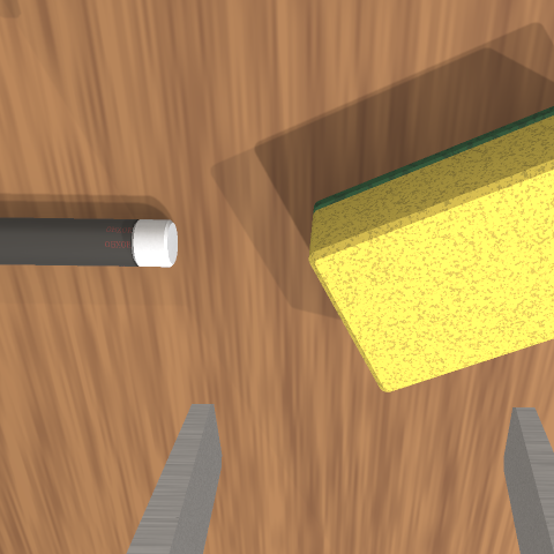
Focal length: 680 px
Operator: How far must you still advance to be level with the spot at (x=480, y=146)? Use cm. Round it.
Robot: Around 12 cm
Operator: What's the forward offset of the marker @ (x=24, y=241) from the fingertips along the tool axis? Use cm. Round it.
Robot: Around 11 cm
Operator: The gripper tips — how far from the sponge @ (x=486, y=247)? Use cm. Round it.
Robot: Around 10 cm
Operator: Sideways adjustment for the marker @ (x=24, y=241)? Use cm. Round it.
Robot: Left: 12 cm
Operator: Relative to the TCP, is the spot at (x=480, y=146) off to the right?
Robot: Yep
